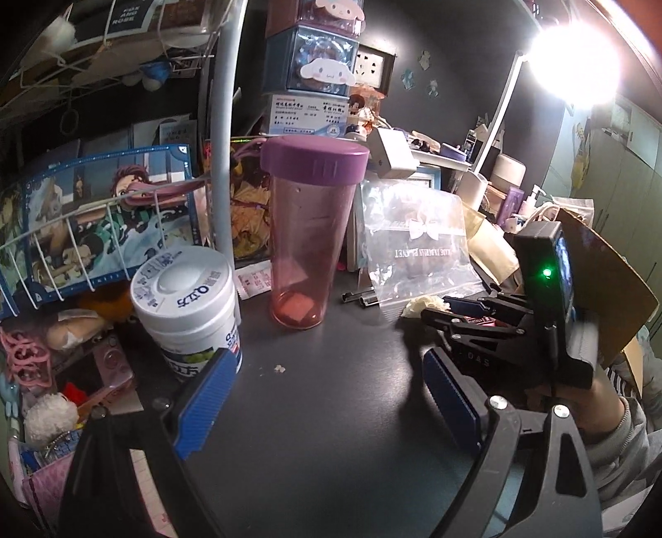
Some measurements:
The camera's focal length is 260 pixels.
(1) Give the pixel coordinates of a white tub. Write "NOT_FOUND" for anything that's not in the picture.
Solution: (188, 307)
